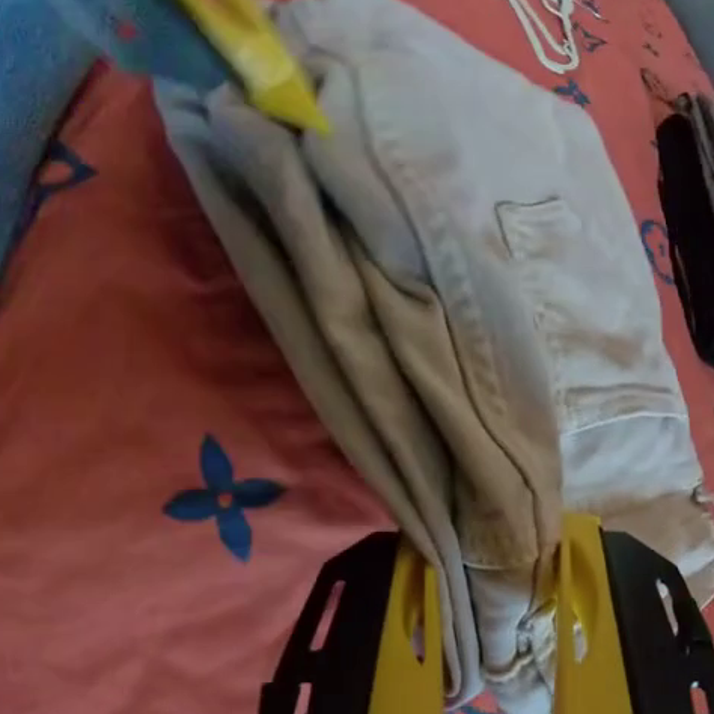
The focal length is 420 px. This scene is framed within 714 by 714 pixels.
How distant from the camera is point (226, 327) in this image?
19.2cm

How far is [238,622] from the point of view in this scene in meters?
0.152

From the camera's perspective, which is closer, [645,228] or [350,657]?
[350,657]

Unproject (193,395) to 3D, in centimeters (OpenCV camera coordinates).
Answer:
(-6.9, 1.2, 17.9)

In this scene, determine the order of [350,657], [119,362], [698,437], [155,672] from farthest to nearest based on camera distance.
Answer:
[698,437] → [119,362] → [155,672] → [350,657]

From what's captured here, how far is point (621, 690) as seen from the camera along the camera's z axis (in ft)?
0.143

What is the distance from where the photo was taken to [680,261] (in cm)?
36.8

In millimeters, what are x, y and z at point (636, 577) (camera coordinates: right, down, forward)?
(59, 44, 67)

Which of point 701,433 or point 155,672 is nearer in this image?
point 155,672

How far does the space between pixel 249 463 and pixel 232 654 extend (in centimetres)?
8.0

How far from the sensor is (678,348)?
332 mm

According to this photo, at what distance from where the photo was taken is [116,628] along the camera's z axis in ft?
0.451

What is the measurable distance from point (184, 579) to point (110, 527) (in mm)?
36

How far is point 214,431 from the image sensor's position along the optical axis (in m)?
0.177

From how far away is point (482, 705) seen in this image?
0.170 m

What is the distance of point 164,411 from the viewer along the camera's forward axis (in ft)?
0.570

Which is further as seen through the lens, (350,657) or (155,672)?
(155,672)

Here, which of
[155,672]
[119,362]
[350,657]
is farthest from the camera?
[119,362]

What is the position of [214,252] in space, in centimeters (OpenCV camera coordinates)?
(-6.6, -5.0, 20.1)

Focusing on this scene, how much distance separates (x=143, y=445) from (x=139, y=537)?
0.118ft

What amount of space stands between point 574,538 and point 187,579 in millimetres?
148
